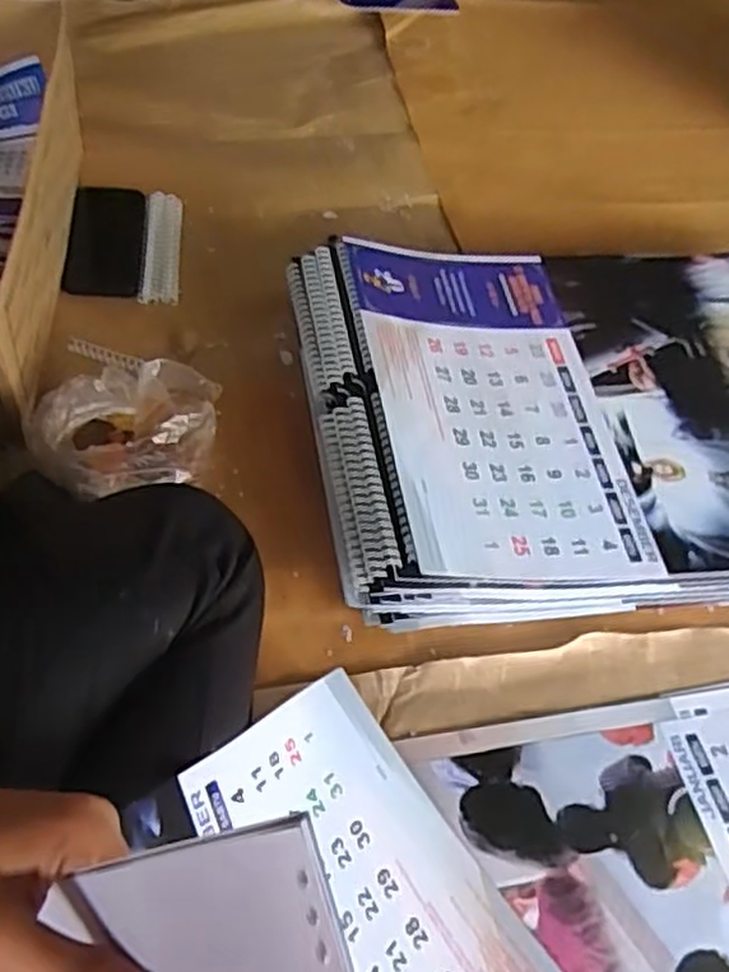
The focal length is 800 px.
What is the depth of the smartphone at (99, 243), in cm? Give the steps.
Opposite edges: (104, 187), (104, 298)
Actual span parallel to the image plane ≈ 12.5 cm
Span in pixels = 298 - 187 = 111 px
Depth = focal length × actual span / span in pixels = 800 × 12.5 / 111 = 90.1 cm
